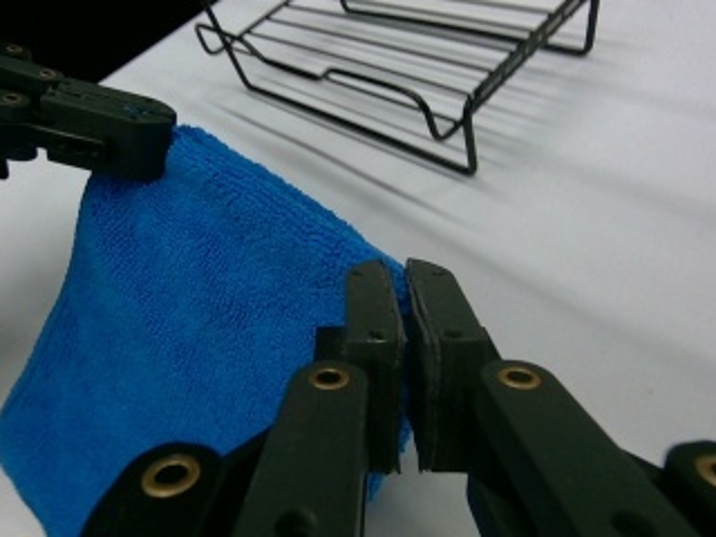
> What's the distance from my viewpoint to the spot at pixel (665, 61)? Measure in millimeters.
Looks like 251 mm.
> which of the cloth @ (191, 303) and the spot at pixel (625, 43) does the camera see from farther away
Looks like the spot at pixel (625, 43).
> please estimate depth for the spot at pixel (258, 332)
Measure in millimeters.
That's 151 mm.
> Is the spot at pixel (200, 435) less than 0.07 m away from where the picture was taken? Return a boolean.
False
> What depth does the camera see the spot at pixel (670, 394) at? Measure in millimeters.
The camera is 158 mm from the spot at pixel (670, 394).
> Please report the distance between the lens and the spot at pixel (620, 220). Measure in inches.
That's 8.0 in.
